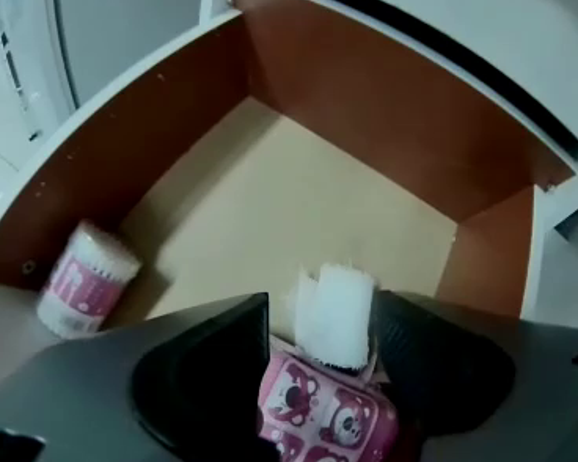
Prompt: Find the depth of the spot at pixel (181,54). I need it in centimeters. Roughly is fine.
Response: roughly 14 centimeters

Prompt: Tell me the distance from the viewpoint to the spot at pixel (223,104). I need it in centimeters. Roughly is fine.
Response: roughly 22 centimeters

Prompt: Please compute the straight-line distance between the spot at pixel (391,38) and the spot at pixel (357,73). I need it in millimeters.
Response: roughly 40 millimeters

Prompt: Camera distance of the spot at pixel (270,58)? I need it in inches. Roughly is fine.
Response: roughly 7 inches

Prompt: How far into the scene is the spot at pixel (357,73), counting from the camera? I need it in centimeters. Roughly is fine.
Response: roughly 14 centimeters

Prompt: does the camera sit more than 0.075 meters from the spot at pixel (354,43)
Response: yes

